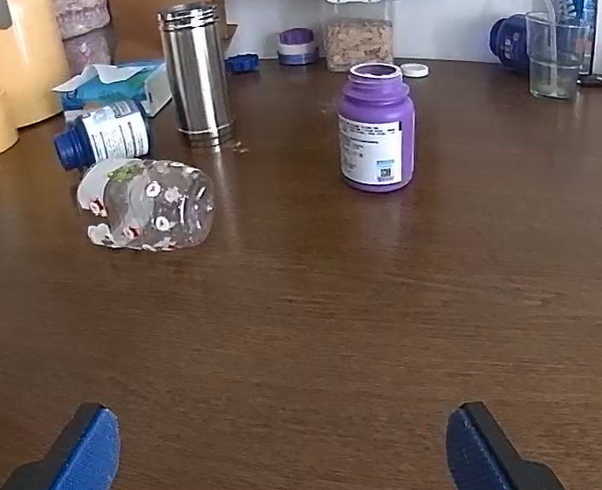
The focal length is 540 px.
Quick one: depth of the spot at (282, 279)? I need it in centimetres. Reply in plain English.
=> Along the camera's viewing axis, the spot at (282, 279) is 35.8 centimetres out.
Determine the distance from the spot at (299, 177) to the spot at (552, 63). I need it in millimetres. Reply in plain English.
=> The vector from the spot at (299, 177) to the spot at (552, 63) has a length of 381 millimetres.
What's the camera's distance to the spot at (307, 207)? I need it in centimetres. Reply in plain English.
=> From the lens, the spot at (307, 207) is about 43.4 centimetres away.
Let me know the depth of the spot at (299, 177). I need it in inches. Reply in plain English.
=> From the viewpoint of this photo, the spot at (299, 177) is 18.8 inches away.
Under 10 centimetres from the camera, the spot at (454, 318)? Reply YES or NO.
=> NO
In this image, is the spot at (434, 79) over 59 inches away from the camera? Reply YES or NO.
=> NO
